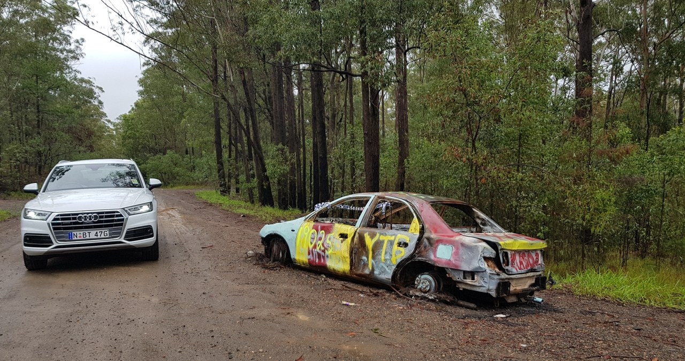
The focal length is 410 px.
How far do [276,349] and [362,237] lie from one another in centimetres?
249

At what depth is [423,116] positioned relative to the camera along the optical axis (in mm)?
23938

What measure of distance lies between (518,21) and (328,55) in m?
9.05

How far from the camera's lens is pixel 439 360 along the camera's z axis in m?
3.51

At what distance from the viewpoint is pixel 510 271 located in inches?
192

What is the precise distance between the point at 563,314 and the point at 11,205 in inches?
935

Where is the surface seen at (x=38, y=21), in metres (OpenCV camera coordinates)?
(-23.14, -12.07, 31.39)

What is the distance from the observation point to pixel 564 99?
879 cm

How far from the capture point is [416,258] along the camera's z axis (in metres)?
5.24

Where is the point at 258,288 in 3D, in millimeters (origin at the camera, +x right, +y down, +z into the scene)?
(-1150, 1487, 5664)

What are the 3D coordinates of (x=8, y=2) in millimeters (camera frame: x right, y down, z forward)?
(-22312, -11863, 27594)

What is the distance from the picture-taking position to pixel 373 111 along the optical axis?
1222 cm

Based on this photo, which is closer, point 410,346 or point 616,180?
point 410,346

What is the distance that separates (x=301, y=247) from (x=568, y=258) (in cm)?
568

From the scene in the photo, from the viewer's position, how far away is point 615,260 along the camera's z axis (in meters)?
8.26

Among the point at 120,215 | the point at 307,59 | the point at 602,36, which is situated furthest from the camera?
the point at 602,36

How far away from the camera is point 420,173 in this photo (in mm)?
13266

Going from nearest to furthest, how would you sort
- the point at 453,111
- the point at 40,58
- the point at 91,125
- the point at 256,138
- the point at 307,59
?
the point at 453,111 < the point at 307,59 < the point at 256,138 < the point at 40,58 < the point at 91,125

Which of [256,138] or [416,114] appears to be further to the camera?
[416,114]

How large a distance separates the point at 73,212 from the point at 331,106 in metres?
22.5

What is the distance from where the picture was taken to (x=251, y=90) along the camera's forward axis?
20250 millimetres

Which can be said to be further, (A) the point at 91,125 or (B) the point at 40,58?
(A) the point at 91,125

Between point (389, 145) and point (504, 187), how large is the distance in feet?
36.0
